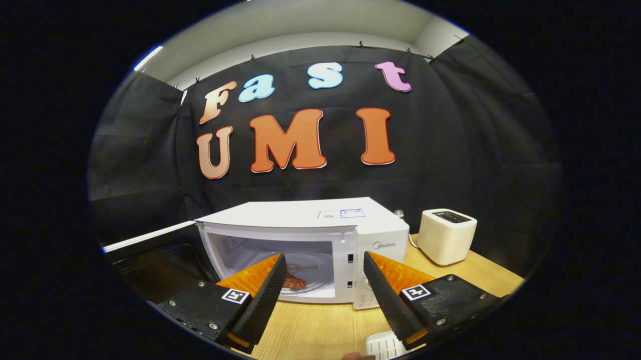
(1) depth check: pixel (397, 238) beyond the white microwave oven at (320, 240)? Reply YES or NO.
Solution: NO.
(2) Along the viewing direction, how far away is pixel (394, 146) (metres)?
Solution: ~0.656 m.
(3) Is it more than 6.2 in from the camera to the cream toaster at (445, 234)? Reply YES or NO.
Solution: YES.
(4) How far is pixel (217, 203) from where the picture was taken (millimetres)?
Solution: ~728 mm.
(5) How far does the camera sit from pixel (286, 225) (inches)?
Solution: ~9.7 in.
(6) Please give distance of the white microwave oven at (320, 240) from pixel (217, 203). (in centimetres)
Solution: ~74.5 cm.
